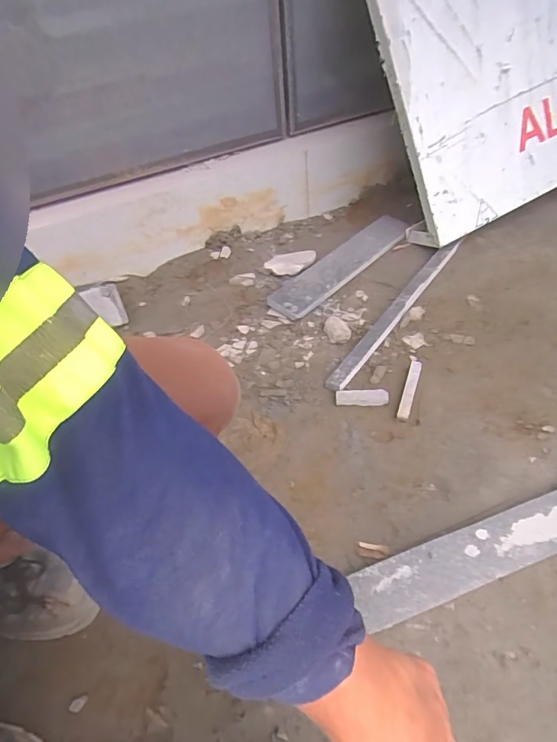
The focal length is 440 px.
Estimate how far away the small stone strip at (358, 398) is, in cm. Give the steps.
Endpoints: (335, 399), (388, 397)
Real span ≈ 9.7 cm
Apparent span = sqrt((388 - 335)^2 + (399 - 397)^2) = 53 px
Distance = focal length * real span / apparent span = 440 * 9.7 / 53 = 80.5 cm
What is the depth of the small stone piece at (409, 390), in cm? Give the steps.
Endpoints: (417, 360), (401, 421)
Real span ≈ 11.3 cm
Apparent span = sqrt((417 - 401)^2 + (421 - 360)^2) = 63 px
Distance = focal length * real span / apparent span = 440 * 11.3 / 63 = 78.9 cm
